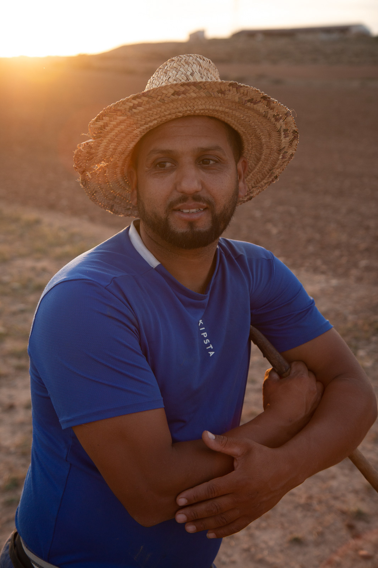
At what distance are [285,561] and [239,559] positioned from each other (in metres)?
0.29

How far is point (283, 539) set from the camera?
286cm

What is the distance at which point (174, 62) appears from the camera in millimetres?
1864

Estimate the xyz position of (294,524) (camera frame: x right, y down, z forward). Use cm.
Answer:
(72, 163, 296)

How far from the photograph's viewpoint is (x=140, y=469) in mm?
1392

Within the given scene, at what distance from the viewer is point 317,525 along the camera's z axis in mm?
2934

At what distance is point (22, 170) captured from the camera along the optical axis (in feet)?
50.1

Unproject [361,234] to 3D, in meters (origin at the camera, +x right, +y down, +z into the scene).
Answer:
(3.53, -1.00, 8.87)

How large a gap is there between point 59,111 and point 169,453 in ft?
82.1

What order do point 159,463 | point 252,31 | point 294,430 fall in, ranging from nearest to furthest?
point 159,463
point 294,430
point 252,31

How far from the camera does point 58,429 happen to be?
1.60 meters

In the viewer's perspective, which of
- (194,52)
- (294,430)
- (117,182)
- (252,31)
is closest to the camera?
(294,430)

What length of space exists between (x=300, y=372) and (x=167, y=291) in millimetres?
738

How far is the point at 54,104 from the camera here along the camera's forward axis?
24.5 m

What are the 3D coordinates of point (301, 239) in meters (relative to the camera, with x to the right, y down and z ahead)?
(2.28, -0.90, 8.80)

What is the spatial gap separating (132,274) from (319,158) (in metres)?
16.0

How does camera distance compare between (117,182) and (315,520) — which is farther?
(315,520)

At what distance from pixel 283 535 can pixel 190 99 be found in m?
2.74

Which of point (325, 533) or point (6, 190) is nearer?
point (325, 533)

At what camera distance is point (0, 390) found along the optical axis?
4.20 m

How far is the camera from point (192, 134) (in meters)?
1.84

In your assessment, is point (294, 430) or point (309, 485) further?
point (309, 485)

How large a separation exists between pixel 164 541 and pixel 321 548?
5.22 ft
